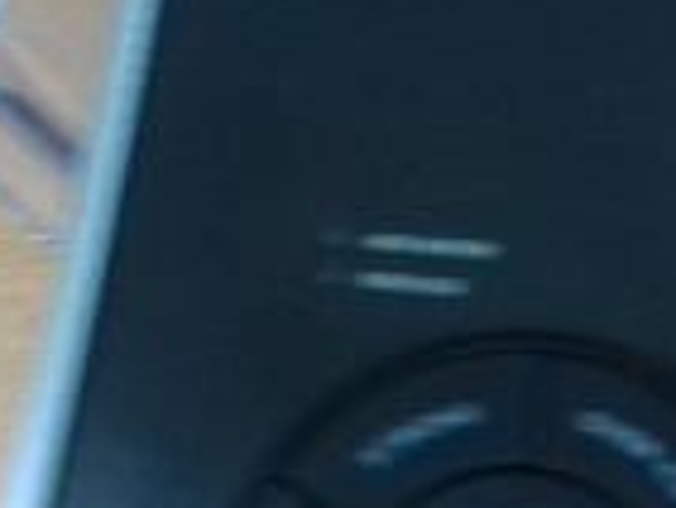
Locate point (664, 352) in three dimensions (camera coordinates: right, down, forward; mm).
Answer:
(38, 12, 170)

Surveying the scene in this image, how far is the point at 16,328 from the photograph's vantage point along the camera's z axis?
497 millimetres

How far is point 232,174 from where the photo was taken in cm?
18.1

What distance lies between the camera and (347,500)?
0.556 ft

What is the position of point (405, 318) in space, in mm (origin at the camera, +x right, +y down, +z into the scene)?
(8, 8, 175)

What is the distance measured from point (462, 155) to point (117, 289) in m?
0.044

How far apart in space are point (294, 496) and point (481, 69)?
0.056m

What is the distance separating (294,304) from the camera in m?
0.176

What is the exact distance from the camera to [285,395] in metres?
0.174

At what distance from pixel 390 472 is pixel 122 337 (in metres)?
0.036

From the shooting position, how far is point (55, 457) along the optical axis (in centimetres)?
17.5

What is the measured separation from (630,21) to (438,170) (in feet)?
0.101

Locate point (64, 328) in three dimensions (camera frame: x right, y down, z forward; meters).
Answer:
(-0.032, 0.009, 0.179)

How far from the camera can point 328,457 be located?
0.561ft

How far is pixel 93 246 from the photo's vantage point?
18.1 centimetres

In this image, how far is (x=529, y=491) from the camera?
0.167m

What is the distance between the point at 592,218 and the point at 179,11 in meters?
0.058
